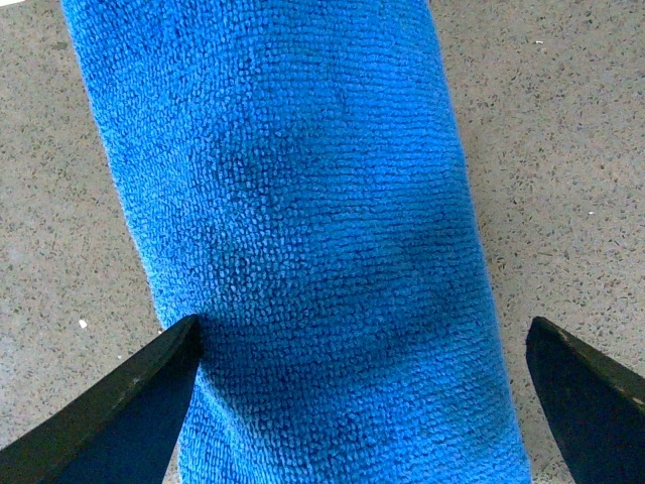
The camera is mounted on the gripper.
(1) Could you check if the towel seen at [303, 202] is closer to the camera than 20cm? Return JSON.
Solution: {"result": true}
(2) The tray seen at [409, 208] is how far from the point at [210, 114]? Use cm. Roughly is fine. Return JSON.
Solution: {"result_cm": null}
